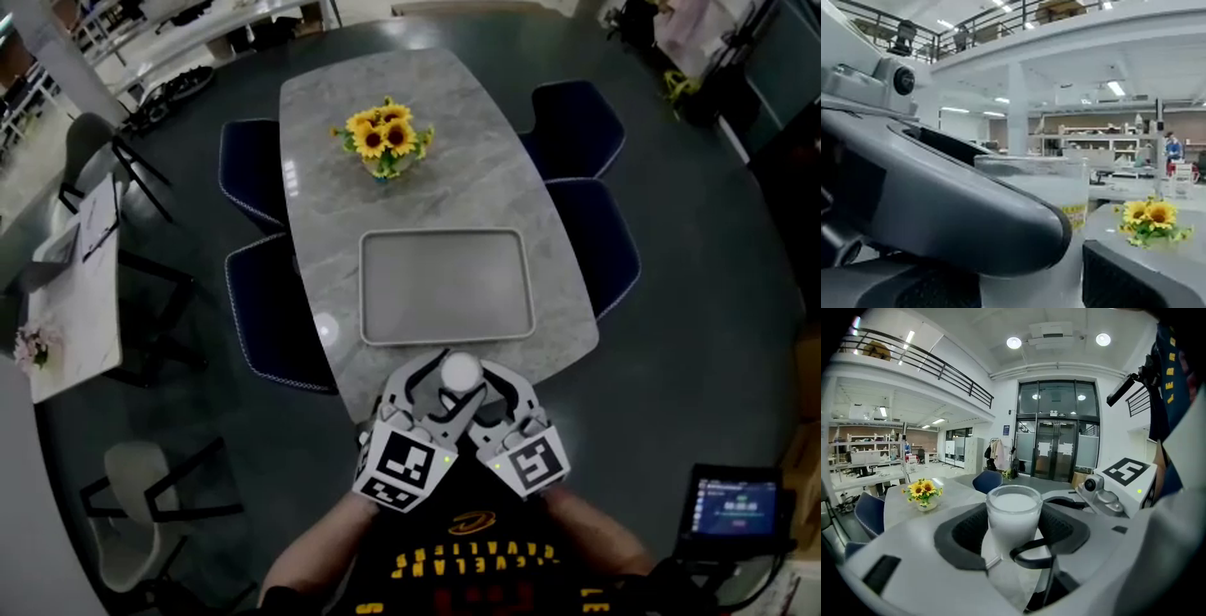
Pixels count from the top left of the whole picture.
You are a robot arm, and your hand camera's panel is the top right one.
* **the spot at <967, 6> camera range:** 215.2 inches.
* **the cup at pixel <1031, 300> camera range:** 2.7 inches.
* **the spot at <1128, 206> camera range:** 23.2 inches.
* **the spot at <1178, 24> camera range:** 74.1 inches.
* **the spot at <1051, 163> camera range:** 3.8 inches.
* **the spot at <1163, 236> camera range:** 19.5 inches.
